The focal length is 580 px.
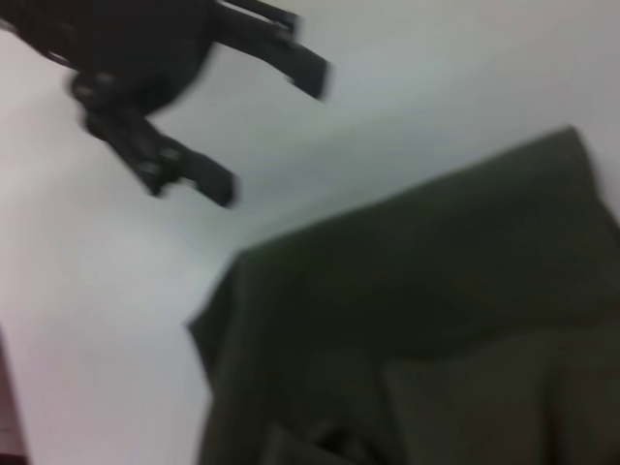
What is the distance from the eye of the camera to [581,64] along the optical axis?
39.4 centimetres

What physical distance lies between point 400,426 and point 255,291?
0.111 metres

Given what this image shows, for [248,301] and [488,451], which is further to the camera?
[248,301]

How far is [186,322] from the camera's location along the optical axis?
36.5 centimetres

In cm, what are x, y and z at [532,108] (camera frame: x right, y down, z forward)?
(14.1, -8.2, 38.5)

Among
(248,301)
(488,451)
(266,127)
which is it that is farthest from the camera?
(266,127)

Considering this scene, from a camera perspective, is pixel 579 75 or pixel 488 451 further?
pixel 579 75

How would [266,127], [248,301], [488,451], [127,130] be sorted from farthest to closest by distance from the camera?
[266,127], [248,301], [488,451], [127,130]

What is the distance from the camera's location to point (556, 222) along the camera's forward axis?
0.351m

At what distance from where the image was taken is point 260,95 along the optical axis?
1.388 ft

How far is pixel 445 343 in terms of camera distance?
32.5 cm

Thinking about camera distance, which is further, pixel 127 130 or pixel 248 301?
pixel 248 301

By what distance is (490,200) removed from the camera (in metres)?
0.358

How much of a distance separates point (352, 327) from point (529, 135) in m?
0.170

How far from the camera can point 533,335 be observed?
327 millimetres

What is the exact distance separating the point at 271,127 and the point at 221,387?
0.187m

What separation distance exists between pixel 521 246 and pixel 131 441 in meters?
0.254

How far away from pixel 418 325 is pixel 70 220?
0.246m

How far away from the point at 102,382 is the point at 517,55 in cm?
34.3

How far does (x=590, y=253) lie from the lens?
0.341 metres

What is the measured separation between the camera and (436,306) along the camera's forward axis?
0.334 metres

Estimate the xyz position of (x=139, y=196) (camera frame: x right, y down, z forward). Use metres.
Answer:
(-0.121, -0.027, 0.406)

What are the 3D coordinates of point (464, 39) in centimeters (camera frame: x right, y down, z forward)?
(10.5, -13.7, 41.5)
